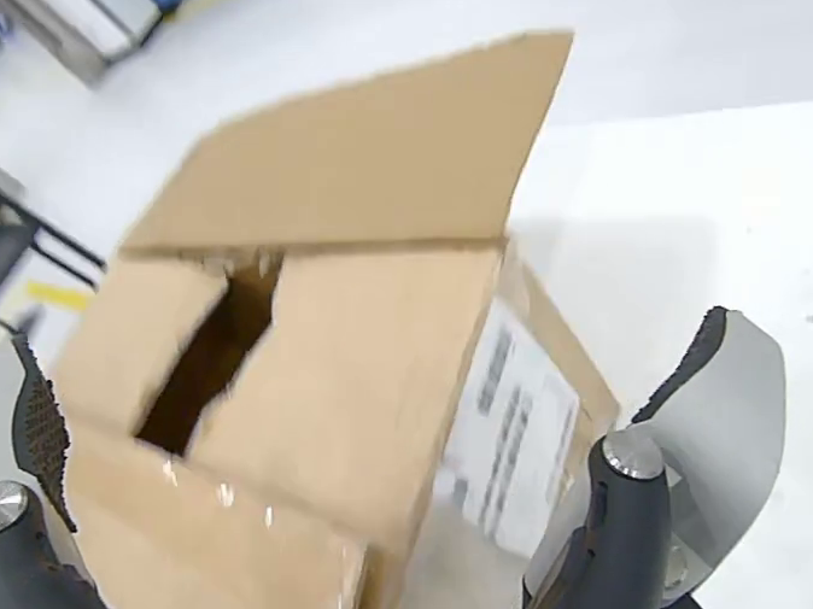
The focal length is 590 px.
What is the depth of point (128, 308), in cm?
36.0
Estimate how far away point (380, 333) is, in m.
0.227
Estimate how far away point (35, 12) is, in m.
3.951
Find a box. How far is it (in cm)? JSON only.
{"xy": [299, 391], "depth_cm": 23.9}
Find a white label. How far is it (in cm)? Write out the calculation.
Location: (509, 422)
Edge pixels: (484, 534), (542, 346)
Apparent size = sqrt((542 - 484)**2 + (534 - 346)**2) = 197 px
True size ~ 7.4 cm
Depth = focal length * true size / apparent size = 590 * 7.4 / 197 = 22.2 cm
